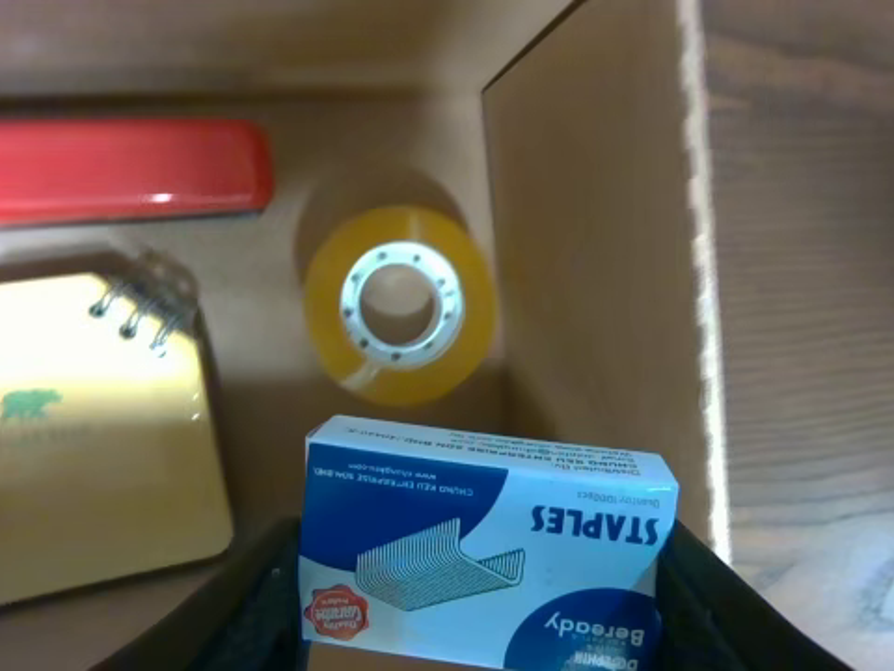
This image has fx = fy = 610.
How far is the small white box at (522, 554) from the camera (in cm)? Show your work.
Physical span: about 4.9 cm
Opposite edges: (303, 528), (654, 570)
Apparent span = sqrt((654 - 303)^2 + (570 - 528)^2) = 354 px
Distance = focal length * physical span / apparent span = 610 * 4.9 / 354 = 8.4 cm
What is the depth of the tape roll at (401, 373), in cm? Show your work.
Physical span: about 5.5 cm
Opposite edges: (399, 207), (399, 403)
Apparent span = 403 - 207 = 196 px
Distance = focal length * physical span / apparent span = 610 * 5.5 / 196 = 17.1 cm
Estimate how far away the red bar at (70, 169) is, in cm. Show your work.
Physical span: about 2.1 cm
Opposite edges: (70, 122), (71, 221)
Apparent span = sqrt((71 - 70)^2 + (221 - 122)^2) = 99 px
Distance = focal length * physical span / apparent span = 610 * 2.1 / 99 = 12.9 cm
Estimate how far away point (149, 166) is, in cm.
13.1
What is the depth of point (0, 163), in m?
0.125
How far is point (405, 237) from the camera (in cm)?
16.9
